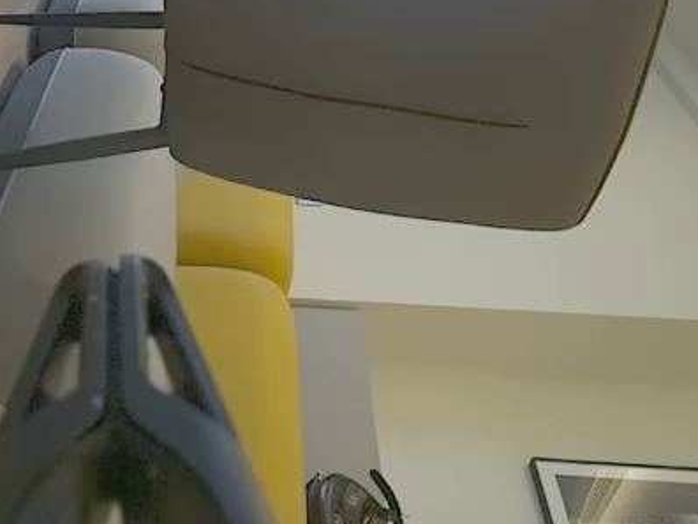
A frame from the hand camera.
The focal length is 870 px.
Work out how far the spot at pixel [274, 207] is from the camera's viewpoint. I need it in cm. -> Around 247.8 centimeters
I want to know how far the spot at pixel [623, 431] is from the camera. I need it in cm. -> Around 296.6 centimeters
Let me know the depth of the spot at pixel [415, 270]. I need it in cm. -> Around 291.4 centimeters
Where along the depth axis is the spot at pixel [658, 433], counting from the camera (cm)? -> Around 297.6 centimeters
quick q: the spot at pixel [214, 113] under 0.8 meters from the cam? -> No
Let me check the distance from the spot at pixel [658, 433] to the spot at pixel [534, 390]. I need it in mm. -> Around 362 millimeters
